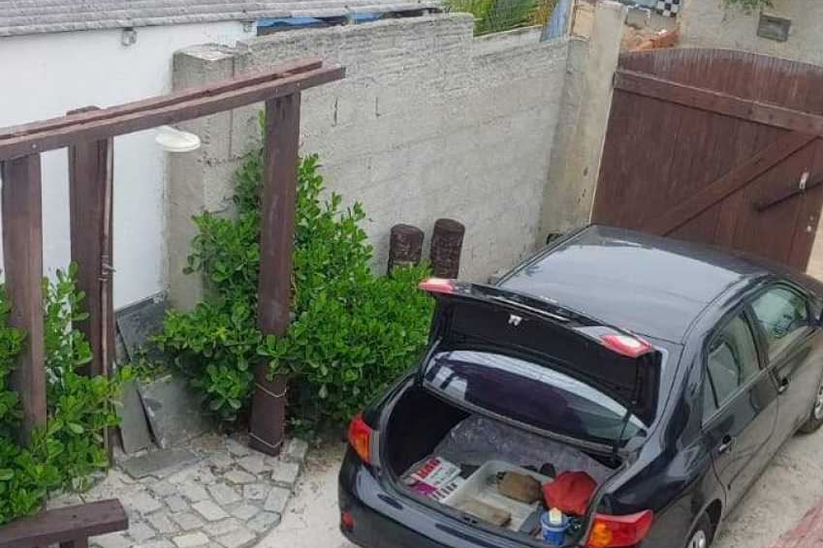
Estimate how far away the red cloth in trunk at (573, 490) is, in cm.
599.2
